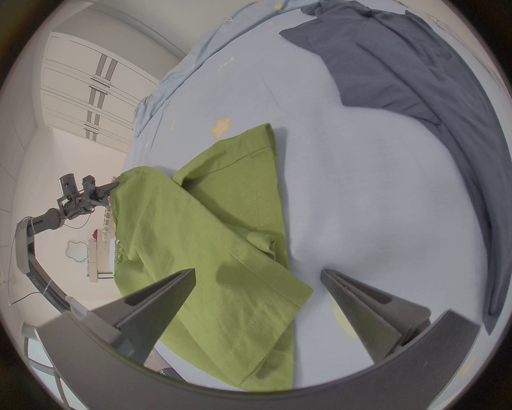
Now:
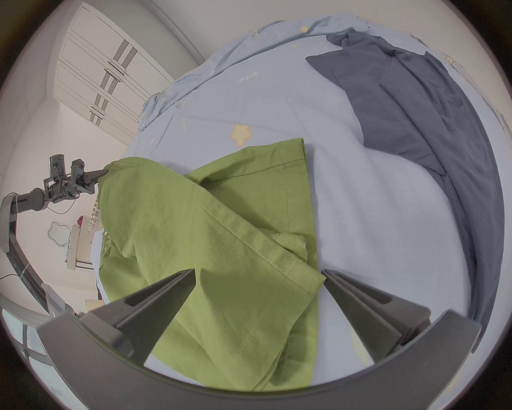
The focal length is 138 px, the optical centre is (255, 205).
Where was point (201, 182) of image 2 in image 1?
[182, 183]
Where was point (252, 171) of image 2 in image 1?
[224, 164]
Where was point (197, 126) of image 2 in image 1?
[181, 125]
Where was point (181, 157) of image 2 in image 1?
[170, 158]
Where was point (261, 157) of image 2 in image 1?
[231, 148]
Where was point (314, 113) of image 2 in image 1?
[287, 87]
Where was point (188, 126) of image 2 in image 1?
[174, 125]
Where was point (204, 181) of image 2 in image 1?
[185, 181]
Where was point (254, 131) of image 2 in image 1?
[229, 120]
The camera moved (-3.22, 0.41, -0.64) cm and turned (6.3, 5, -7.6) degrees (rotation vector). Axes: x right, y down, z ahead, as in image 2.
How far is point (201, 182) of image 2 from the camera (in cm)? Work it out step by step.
Same point in image 1: (182, 183)
Lens distortion: too large to triangulate
Depth by eye ~ 15.6 cm
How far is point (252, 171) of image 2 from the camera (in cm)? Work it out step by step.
Same point in image 1: (224, 164)
Lens distortion: small
Corrected for the turn = (224, 164) rotated by (-6.3, -5, 7.6) degrees = (217, 175)
Parallax in x = 217 - 252 = -35 px
Pixels from centre = 217 - 255 = -38 px
Depth = (focal length * move right - pixels from centre * move ahead) / parallax = (138 * (-3.22) - (-38) * (-0.64)) / (-35) = (-444.36 - 24.32) / (-35) = -468.68 / (-35) = 13.4 cm
